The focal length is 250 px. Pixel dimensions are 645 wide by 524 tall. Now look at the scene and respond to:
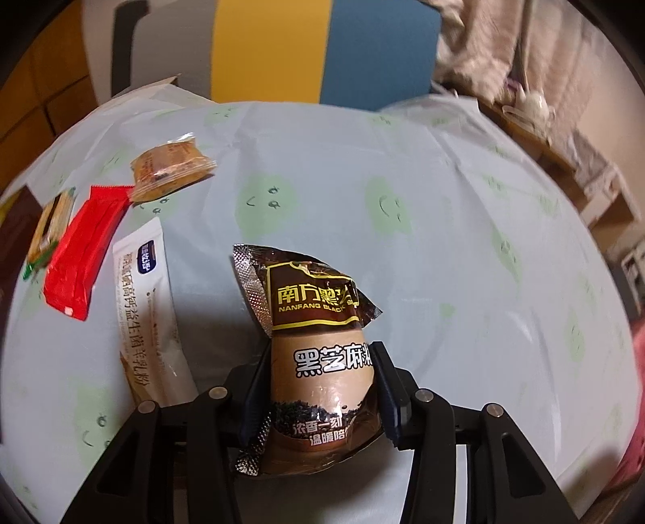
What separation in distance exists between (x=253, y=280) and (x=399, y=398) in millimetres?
81

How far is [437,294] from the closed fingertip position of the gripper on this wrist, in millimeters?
80

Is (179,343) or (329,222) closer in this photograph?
(179,343)

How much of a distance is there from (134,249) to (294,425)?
5.80 inches

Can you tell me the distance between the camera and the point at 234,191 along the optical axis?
0.17 meters

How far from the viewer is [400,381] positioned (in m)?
0.08

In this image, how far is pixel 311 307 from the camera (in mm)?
92

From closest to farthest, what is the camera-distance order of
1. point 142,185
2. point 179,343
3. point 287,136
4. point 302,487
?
point 302,487, point 179,343, point 142,185, point 287,136

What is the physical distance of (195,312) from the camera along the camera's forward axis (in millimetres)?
119

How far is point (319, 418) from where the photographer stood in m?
0.07

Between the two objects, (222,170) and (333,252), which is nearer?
(333,252)

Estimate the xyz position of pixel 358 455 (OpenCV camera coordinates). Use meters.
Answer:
(0.018, 0.080, 0.093)

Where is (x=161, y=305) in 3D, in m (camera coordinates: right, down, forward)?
(-0.088, 0.013, 0.117)

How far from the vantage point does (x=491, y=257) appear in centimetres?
17.1

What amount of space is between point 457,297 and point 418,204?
86mm

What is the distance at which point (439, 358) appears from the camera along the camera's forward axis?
12.3cm

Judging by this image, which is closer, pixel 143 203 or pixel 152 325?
pixel 152 325

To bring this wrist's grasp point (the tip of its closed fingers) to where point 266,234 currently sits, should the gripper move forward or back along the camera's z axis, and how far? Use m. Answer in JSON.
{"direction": "forward", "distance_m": 0.022}

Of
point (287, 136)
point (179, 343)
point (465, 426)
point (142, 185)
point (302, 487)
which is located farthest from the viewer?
point (287, 136)

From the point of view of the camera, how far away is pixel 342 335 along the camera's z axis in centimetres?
8.9

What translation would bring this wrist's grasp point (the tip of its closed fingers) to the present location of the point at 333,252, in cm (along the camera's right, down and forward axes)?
(0.7, -5.4, 2.2)

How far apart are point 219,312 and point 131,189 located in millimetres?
137

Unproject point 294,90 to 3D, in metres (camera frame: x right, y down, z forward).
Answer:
(-0.088, -0.653, 0.660)

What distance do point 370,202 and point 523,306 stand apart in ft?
0.50

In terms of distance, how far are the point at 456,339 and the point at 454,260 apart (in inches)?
2.42

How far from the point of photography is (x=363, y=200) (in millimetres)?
180

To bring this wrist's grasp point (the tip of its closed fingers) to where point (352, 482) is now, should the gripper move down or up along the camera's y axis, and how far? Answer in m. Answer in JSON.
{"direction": "down", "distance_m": 0.055}
